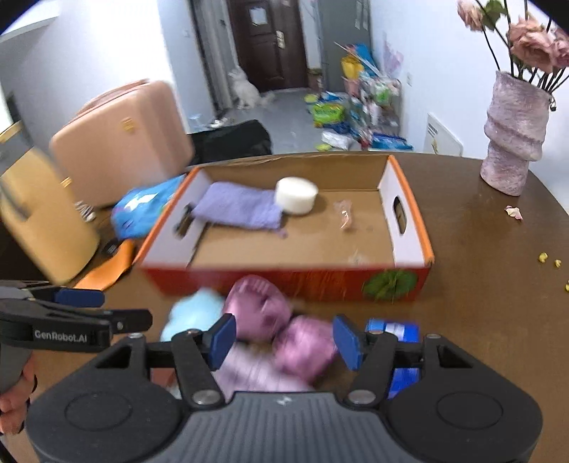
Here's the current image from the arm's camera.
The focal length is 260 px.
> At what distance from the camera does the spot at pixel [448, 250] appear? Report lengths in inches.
12.4
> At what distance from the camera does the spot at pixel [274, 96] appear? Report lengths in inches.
140.5
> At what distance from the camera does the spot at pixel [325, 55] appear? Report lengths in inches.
83.5
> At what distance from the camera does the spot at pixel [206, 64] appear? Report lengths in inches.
104.7
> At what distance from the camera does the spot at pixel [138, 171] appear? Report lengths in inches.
17.5
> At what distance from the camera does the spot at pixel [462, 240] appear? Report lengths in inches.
12.7
